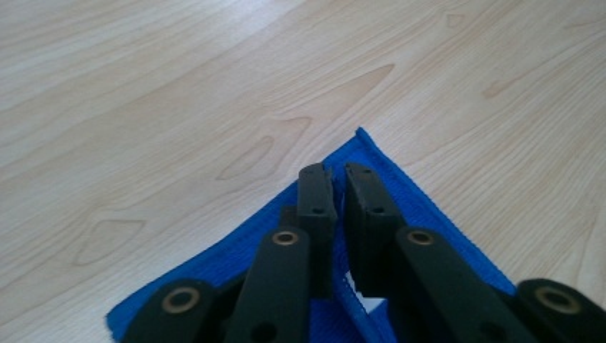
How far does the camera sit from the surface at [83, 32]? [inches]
7.0 inches
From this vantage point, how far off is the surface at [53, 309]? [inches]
4.8 inches
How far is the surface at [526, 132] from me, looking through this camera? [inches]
7.6 inches
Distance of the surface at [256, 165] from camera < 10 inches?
yes
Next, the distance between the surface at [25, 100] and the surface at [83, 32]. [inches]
2.0 inches
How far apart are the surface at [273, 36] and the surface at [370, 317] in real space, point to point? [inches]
6.6 inches
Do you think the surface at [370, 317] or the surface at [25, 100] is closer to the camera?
the surface at [370, 317]
